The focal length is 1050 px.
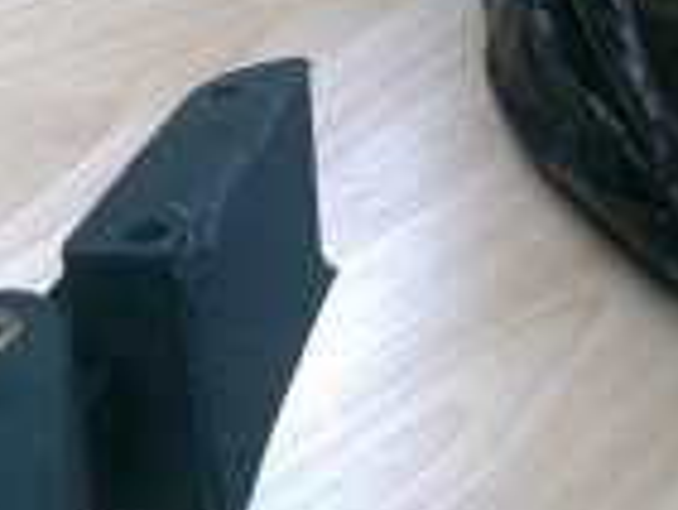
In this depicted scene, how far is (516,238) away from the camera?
26.5cm

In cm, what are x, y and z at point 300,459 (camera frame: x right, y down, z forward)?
(-0.7, 4.1, 22.1)

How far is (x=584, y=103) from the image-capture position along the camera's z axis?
25.3 cm

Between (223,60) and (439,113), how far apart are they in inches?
2.53

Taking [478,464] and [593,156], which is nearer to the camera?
[478,464]

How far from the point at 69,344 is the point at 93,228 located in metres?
0.010

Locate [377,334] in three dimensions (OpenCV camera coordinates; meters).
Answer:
(0.010, 0.018, 0.243)

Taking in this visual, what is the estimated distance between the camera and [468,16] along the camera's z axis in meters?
0.328

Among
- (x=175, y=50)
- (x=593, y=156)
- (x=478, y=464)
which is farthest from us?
(x=175, y=50)

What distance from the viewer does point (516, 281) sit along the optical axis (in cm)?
25.5

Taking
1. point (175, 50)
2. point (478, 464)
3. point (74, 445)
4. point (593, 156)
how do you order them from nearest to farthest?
point (74, 445) → point (478, 464) → point (593, 156) → point (175, 50)

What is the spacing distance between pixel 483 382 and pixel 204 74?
0.125m

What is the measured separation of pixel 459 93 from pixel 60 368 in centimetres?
24.2

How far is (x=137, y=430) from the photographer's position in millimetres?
83

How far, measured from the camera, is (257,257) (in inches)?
3.59

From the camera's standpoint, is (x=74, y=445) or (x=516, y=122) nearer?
(x=74, y=445)

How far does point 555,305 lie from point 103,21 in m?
0.158

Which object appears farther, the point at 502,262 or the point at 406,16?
the point at 406,16

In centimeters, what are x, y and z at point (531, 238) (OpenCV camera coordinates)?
(5.0, -0.4, 26.5)

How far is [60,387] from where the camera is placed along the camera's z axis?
0.071 m

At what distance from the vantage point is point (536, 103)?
0.272 metres

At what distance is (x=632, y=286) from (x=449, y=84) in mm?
87

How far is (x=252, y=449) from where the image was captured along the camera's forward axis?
9.2cm
